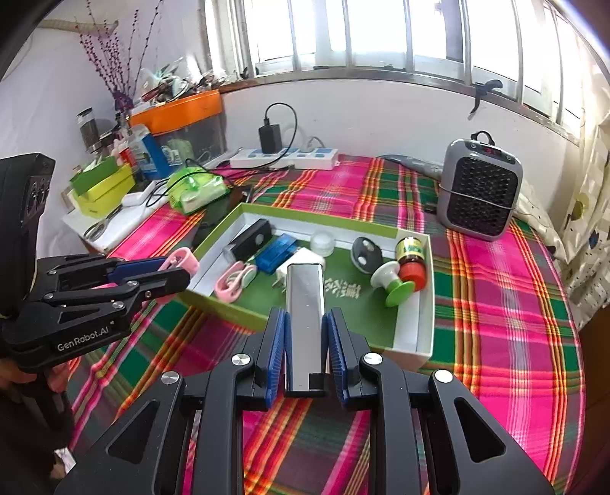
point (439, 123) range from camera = 0.401 metres
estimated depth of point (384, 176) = 0.429 metres
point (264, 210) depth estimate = 0.294 metres
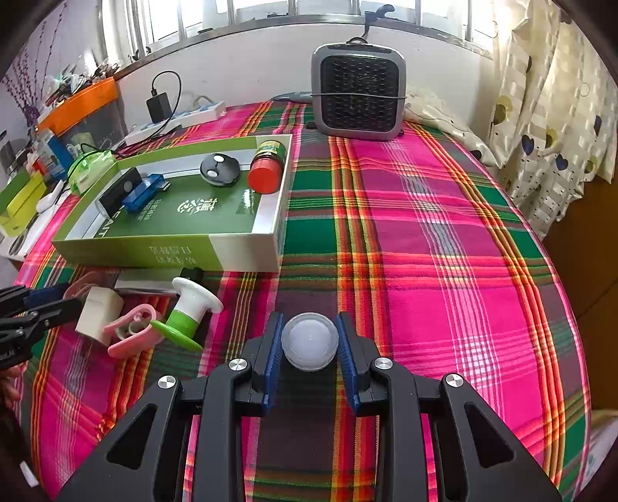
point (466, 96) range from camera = 0.381 metres
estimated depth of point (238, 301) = 0.140 metres
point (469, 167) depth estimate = 0.243 metres
